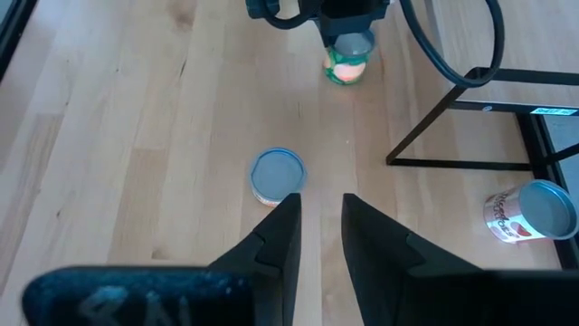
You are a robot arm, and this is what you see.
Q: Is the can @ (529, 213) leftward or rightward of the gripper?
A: right
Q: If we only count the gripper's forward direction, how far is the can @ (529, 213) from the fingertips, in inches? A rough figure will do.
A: 7
